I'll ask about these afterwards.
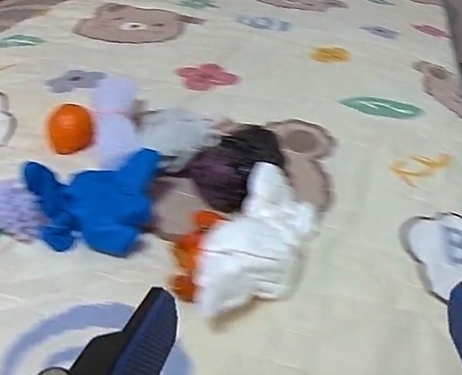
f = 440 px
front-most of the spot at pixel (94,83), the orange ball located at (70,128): orange ball located at (70,128)
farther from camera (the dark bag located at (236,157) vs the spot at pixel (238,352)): dark bag located at (236,157)
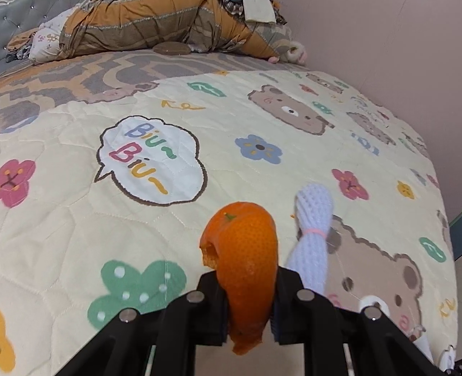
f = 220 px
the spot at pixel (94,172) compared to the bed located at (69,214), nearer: bed located at (69,214)
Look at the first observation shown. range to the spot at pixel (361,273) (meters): 0.307
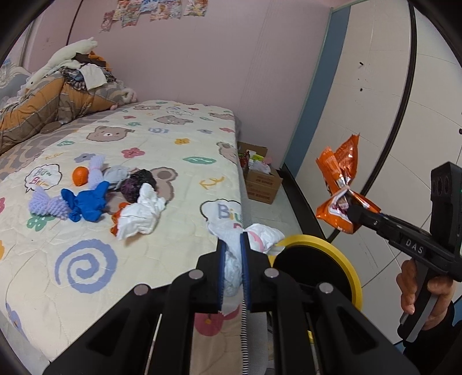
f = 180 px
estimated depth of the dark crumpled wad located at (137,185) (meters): 0.327
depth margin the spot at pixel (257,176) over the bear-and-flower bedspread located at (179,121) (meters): 0.430
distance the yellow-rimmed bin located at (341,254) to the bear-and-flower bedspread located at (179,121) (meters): 1.003
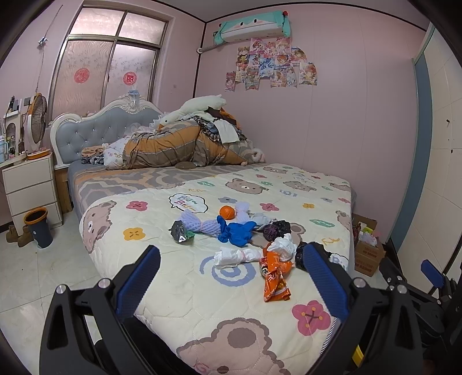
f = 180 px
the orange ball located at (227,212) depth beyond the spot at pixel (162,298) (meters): 0.342
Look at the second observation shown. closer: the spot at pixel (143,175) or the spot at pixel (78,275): spot at pixel (78,275)
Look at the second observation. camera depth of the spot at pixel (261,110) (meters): 0.470
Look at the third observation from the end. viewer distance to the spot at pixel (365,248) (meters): 0.252
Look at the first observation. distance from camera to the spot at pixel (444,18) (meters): 0.985
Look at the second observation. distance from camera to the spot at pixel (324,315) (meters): 0.062
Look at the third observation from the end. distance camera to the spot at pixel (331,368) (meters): 0.040
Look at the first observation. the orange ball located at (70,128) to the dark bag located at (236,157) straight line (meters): 0.186
